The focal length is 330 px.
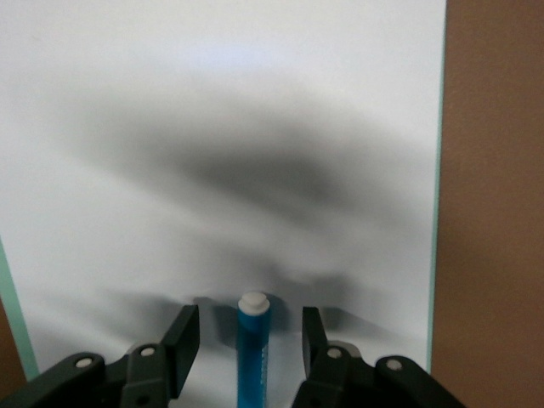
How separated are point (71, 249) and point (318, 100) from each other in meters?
0.138

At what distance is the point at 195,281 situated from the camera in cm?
16.4

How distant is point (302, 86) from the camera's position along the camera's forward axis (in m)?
0.140

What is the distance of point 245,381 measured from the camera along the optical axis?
16.5cm

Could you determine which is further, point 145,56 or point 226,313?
point 226,313

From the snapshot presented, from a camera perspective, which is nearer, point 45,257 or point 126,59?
point 126,59

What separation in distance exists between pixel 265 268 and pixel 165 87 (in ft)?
0.309

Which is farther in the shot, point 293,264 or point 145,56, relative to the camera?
point 293,264

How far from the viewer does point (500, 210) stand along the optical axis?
6.02 inches

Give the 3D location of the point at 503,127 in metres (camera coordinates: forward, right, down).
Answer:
(0.144, 0.101, -0.035)

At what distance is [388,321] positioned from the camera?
16.7 cm

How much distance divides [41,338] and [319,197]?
0.543 feet

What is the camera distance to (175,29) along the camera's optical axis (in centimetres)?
13.6

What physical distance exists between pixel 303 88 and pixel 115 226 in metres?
0.109

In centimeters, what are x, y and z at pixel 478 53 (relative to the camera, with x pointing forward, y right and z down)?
(13.6, 8.6, -6.4)

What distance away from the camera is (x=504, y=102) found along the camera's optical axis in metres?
0.141

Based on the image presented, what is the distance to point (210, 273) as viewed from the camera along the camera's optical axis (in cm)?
16.2
